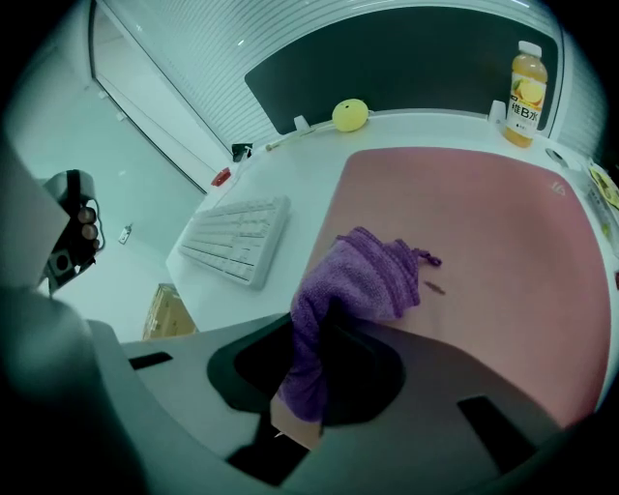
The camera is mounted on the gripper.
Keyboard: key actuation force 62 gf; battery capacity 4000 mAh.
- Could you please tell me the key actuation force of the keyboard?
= 62 gf
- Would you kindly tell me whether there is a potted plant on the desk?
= No
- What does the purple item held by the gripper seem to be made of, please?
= Fabric
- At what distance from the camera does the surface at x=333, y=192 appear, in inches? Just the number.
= 8.1
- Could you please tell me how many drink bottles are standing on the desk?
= One
